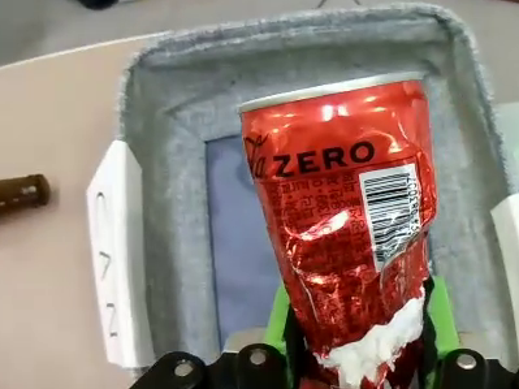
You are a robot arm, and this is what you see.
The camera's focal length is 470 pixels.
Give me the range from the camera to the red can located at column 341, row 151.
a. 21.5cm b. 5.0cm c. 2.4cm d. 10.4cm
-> d.
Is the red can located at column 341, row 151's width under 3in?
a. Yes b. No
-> a.
